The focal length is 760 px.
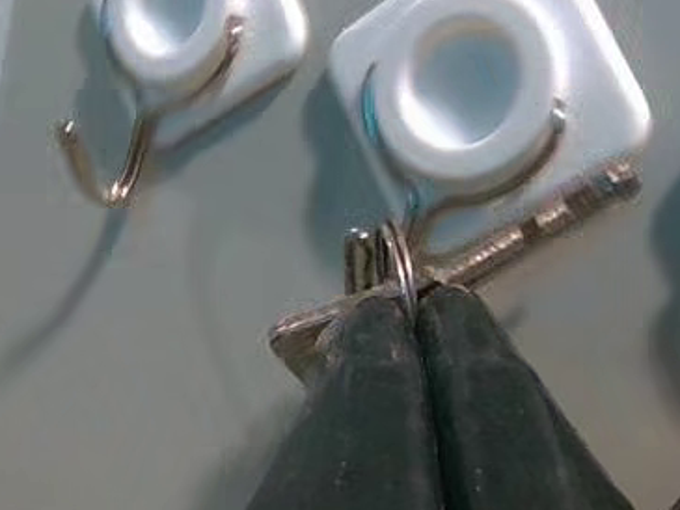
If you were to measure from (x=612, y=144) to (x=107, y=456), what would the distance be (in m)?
0.117

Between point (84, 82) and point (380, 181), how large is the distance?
0.073 meters

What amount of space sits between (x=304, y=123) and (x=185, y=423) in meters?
0.063

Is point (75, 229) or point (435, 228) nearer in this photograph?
point (435, 228)

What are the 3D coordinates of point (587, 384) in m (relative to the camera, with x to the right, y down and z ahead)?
(0.036, 0.019, 0.110)

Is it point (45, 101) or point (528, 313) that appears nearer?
point (528, 313)

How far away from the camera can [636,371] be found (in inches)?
4.20

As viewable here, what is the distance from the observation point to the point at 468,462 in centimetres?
6.4

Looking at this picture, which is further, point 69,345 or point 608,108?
point 69,345

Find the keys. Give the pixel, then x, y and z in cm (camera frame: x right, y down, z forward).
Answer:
(494, 246), at (2.3, -0.1, 11.2)

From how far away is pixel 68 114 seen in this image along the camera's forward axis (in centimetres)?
16.2

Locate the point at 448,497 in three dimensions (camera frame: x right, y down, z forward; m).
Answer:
(0.009, 0.021, 0.063)

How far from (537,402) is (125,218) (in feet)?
0.347

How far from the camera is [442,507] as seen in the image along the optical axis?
6.3 cm

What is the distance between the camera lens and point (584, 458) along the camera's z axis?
0.067 meters

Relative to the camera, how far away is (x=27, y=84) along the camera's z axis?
0.553 ft

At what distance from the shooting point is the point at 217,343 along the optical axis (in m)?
0.144

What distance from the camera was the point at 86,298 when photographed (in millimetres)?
161
